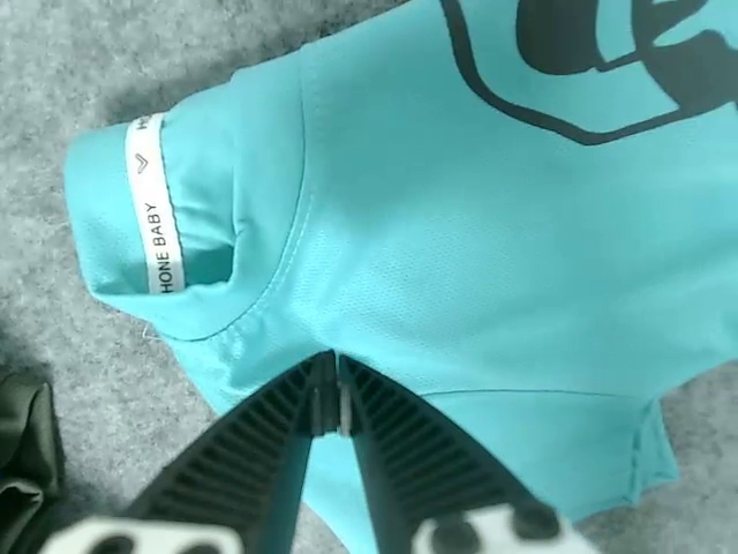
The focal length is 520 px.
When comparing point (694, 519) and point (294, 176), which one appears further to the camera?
point (694, 519)

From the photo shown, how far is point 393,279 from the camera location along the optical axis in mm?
166

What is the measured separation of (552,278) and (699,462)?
0.103 m

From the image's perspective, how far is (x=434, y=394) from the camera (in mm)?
179

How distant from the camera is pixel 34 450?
0.639 feet

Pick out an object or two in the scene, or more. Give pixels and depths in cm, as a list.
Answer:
- white neck label (156, 208): 14.4 cm

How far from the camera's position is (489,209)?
6.38 inches

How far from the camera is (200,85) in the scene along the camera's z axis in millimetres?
162

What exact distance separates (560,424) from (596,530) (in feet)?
0.201

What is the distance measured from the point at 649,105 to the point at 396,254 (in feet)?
0.289

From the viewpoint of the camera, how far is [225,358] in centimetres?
16.2

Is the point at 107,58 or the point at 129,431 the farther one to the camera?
the point at 129,431

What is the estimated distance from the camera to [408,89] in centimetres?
14.8

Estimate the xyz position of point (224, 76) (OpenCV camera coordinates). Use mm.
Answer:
(-44, -62, 162)

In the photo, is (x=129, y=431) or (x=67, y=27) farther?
(x=129, y=431)

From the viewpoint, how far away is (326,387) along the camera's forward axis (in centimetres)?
12.2

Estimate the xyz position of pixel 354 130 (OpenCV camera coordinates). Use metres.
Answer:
(-0.004, -0.042, 0.149)

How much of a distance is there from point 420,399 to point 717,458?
15.8 cm
